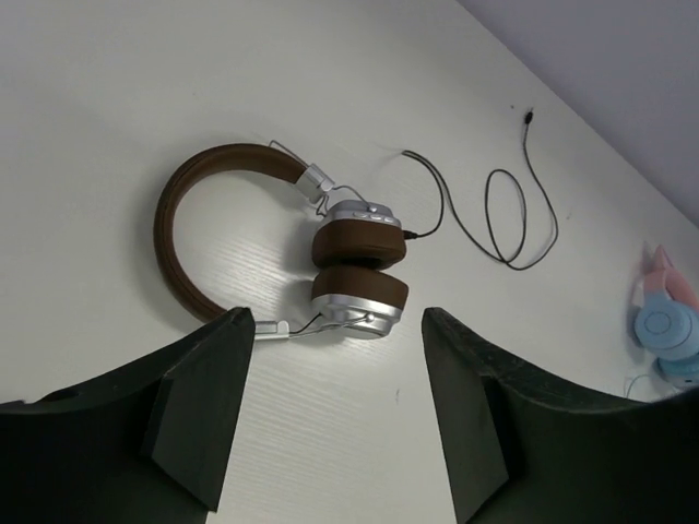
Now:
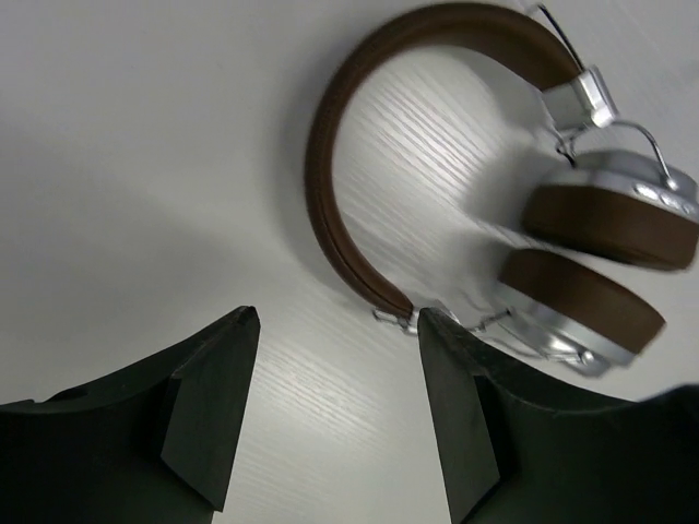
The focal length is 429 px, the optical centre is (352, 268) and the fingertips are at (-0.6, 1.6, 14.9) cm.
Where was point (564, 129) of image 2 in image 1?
[316, 201]
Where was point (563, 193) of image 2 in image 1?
[324, 230]
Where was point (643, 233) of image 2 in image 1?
[369, 236]
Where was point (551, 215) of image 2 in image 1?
[322, 245]
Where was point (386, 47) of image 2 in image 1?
[190, 173]
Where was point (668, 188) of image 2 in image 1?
[372, 211]
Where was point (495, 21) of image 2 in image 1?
[250, 151]
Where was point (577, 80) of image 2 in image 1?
[306, 172]
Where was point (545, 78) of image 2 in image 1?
[292, 176]
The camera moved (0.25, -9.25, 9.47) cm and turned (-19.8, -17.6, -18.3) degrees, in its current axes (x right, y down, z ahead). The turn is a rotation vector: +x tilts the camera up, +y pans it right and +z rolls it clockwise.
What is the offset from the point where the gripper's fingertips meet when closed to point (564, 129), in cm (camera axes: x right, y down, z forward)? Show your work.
Same point in image 1: (316, 201)
Lens distortion: small
Without the rotation = (316, 201) rotated by (19.8, 17.6, 18.3) degrees = (506, 43)
Shift in y = 43 − 129 = -86 px
Pixels from centre = 43 − 268 = -225 px
Depth = (focal length × move down − pixels from centre × move ahead) ÷ shift = (429 × (-9.25) − (-225) × 9.47) ÷ (-86) = (-3968.25 − (-2130.75)) ÷ (-86) = -1837.5 ÷ (-86) = 21.4 cm
Right of the camera = (x − centre x) × depth ÷ focal length = (564 − 352) × 21.4 ÷ 429 = 10.6 cm
Down from the camera = (y − centre y) × depth ÷ focal length = (129 − 268) × 21.4 ÷ 429 = -6.9 cm
From the fingertips = (right, down, depth) − fingertips = (10.6, -6.9, 21.4) − (-0.6, 1.6, 14.9) = (11.2, -8.5, 6.5) cm
Between the fingers? no
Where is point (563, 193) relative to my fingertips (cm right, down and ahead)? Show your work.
Same point in image 1: (324, 230)
Lens distortion: small
Without the rotation = (324, 230) rotated by (19.8, 17.6, 18.3) degrees = (503, 81)
Shift in y = 81 − 193 = -112 px
Pixels from centre = 81 − 268 = -187 px
Depth = (focal length × move down − pixels from centre × move ahead) ÷ shift = (429 × (-9.25) − (-187) × 9.47) ÷ (-112) = (-3968.25 − (-1770.89)) ÷ (-112) = -2197.36 ÷ (-112) = 19.6 cm
Right of the camera = (x − centre x) × depth ÷ focal length = (563 − 352) × 19.6 ÷ 429 = 9.6 cm
Down from the camera = (y − centre y) × depth ÷ focal length = (193 − 268) × 19.6 ÷ 429 = -3.4 cm
From the fingertips = (right, down, depth) − fingertips = (9.6, -3.4, 19.6) − (-0.6, 1.6, 14.9) = (10.2, -5.0, 4.7) cm
Between the fingers? no
